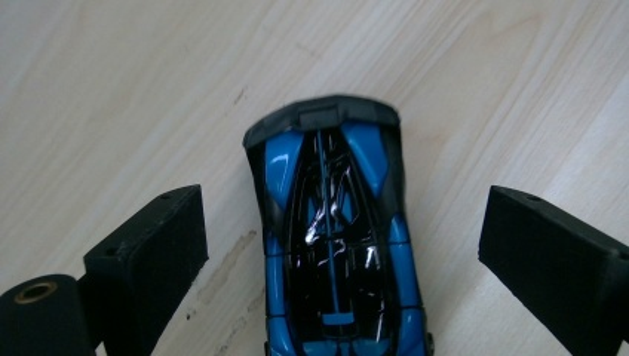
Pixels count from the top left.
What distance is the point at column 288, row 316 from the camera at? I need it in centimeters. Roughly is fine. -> 13 centimeters
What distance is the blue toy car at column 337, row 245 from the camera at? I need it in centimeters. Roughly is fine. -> 13 centimeters
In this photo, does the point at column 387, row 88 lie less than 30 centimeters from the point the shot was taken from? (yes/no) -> yes
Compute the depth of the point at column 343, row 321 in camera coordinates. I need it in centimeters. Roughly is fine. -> 12 centimeters
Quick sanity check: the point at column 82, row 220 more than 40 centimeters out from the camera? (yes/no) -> no
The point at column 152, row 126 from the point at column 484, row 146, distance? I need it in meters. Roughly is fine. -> 0.19 meters
